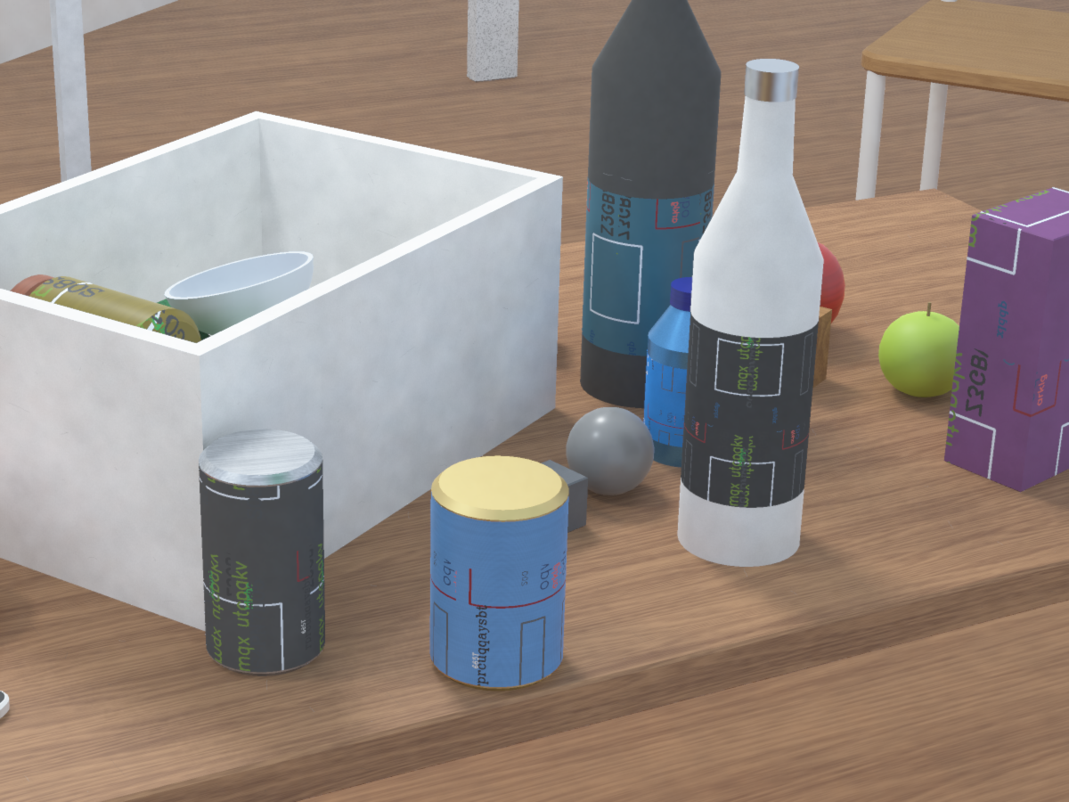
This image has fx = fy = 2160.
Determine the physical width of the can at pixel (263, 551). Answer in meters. 0.06 m
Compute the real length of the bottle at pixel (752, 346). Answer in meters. 0.31 m
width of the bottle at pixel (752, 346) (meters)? 0.07 m
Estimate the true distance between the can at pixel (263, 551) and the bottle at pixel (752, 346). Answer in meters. 0.31 m
